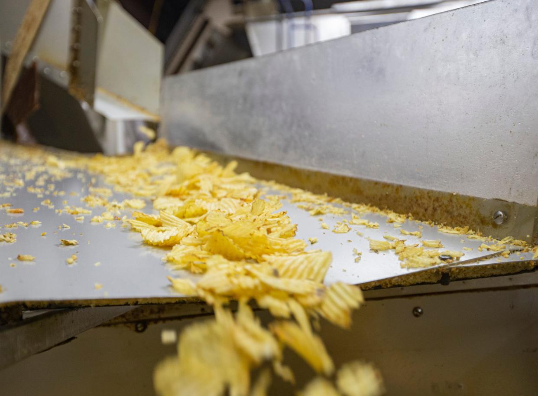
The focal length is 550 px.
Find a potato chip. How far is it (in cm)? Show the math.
Location: (304, 345)
Edge pixels: (275, 322), (333, 369)
Size in pixels = sqrt((333 - 275)^2 + (369 - 322)^2) = 75 px
Actual size: about 5.0 cm
Depth = focal length * actual size / size in pixels = 550 * 5.0 / 75 = 36.7 cm
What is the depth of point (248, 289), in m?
0.40
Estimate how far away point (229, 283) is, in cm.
39.5
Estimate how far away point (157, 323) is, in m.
0.48
